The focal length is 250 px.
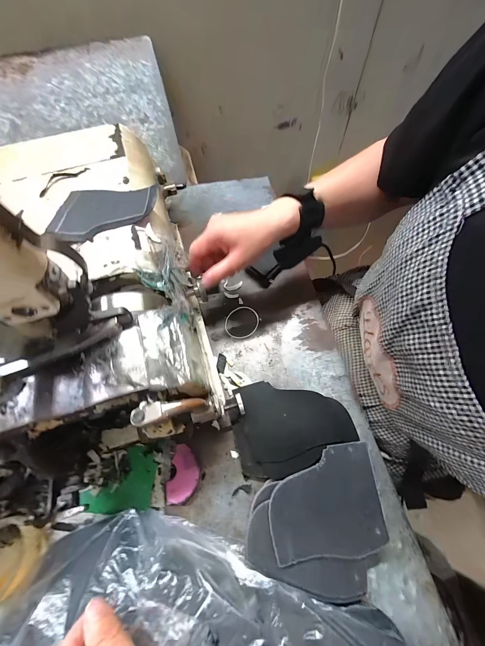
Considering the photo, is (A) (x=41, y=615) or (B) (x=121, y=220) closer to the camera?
(A) (x=41, y=615)

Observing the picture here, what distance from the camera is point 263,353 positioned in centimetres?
36.5

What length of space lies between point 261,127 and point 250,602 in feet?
2.685

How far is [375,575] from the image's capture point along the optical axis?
24.4 cm

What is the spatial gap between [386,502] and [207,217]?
0.520 m

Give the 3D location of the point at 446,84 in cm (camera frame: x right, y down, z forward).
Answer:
(17.9, -20.9, 22.2)

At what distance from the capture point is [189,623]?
0.586 ft

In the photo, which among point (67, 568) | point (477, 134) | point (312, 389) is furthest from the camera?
point (312, 389)

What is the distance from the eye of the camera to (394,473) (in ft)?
1.090

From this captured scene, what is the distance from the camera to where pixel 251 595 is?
0.212m

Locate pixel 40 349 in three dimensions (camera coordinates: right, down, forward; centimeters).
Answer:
(-16.7, 2.2, 20.9)

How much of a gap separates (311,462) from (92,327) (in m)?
0.260

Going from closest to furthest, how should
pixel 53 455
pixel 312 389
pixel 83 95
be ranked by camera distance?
pixel 53 455
pixel 312 389
pixel 83 95

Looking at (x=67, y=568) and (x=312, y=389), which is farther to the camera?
(x=312, y=389)

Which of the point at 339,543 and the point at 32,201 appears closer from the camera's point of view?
the point at 339,543

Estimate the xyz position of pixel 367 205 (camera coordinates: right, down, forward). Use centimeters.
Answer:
(16.2, -15.4, 32.9)

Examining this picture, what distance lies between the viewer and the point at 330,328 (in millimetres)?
380

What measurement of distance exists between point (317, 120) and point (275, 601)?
90.6cm

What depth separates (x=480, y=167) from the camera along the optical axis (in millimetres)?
171

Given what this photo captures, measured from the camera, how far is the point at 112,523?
25.5cm

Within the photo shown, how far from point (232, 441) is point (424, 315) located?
24.3cm

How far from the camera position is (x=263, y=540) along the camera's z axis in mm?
242

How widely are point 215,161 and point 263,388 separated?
2.089ft
